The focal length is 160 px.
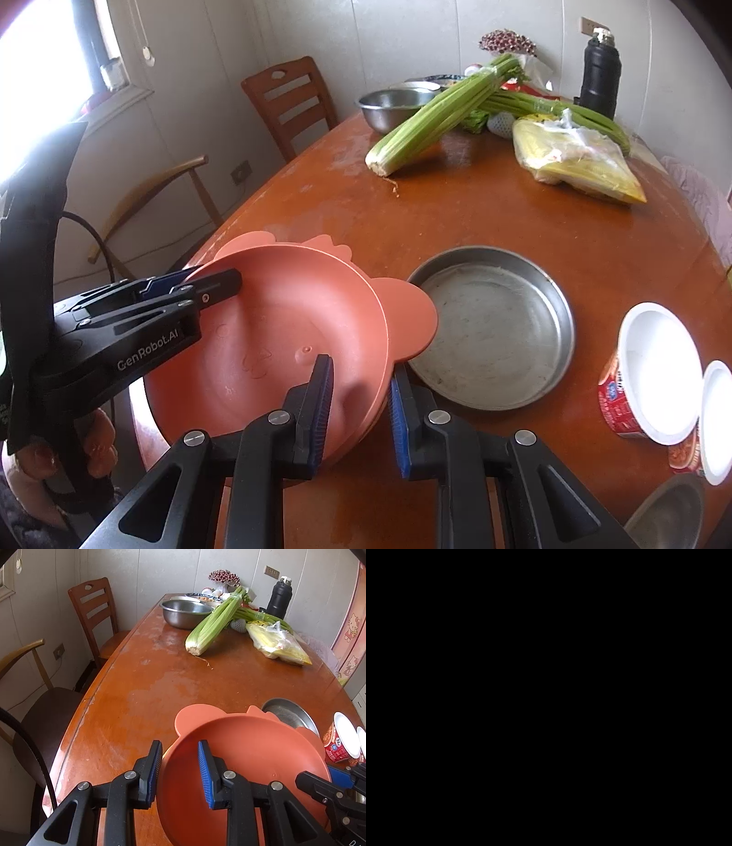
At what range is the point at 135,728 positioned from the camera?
0.20 metres

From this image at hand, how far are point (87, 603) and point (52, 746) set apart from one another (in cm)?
77.1

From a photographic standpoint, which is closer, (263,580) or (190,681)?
(190,681)

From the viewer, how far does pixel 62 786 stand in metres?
0.13

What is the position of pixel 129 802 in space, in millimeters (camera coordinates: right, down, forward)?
(-25, 48, 59)

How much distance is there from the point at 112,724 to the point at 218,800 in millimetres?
181

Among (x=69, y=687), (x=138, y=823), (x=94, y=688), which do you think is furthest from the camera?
(x=69, y=687)

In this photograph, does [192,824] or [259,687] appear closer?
[192,824]

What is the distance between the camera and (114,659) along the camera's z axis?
0.995 feet

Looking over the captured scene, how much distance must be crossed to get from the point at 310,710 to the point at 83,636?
57.38 inches

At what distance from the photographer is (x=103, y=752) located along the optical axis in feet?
0.56

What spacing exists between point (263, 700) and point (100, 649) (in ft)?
3.27

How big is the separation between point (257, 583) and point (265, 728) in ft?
3.85

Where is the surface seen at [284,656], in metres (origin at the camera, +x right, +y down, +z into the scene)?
(0.283, -0.119, 0.366)

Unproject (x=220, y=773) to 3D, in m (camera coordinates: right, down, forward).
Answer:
(0.021, 0.043, 0.080)

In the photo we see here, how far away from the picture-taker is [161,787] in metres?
0.09

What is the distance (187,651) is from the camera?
0.35 metres

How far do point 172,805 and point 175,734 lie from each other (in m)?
0.11

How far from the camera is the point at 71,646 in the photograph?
3.009 feet

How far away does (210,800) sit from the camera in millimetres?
66

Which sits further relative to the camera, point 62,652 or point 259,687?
point 62,652

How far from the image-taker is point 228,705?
9.90 inches

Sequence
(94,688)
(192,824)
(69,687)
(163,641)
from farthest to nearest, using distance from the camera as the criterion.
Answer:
(69,687) > (163,641) > (94,688) > (192,824)
